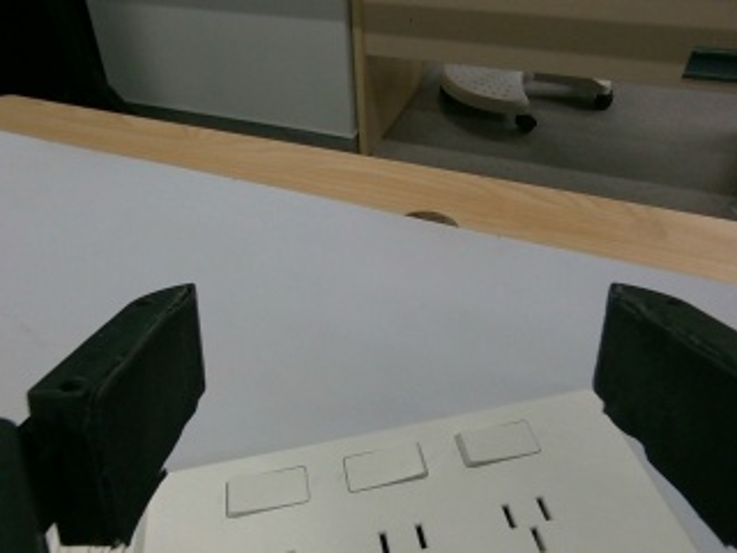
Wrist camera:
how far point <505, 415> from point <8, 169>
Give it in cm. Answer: 43.5 centimeters
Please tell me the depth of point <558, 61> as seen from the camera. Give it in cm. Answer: 121.9 centimeters
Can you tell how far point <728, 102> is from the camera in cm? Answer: 179.4 centimeters
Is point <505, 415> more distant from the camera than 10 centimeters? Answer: yep
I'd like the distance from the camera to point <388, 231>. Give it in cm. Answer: 32.8 centimeters
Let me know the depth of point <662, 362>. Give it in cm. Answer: 8.6 centimeters
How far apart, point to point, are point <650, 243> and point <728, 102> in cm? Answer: 190.9 centimeters
